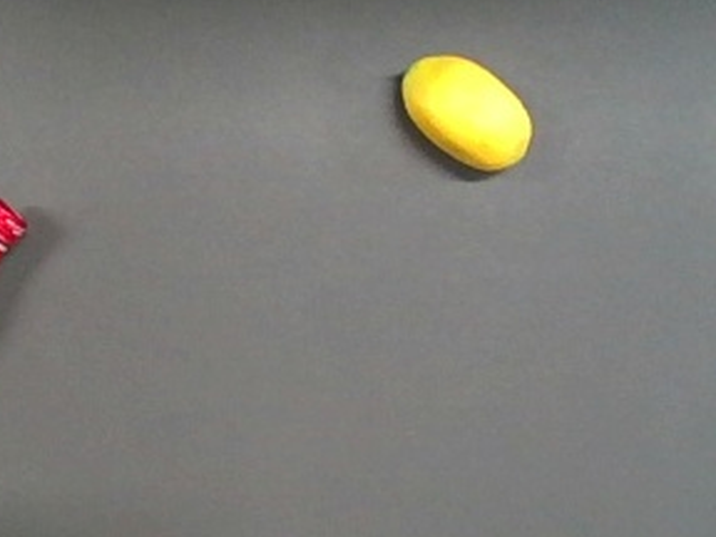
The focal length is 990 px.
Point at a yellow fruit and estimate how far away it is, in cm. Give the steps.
Position in the image: (468, 110)
Endpoints: (411, 65), (523, 161)
Apparent span = √((523 - 411)² + (161 - 65)²) = 148 px
Actual span ≈ 8.1 cm
Depth = focal length · actual span / apparent span = 990 · 8.1 / 148 = 54.2 cm
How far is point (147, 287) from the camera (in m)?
0.588
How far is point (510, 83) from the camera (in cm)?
57.7
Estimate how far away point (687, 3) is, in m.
0.573
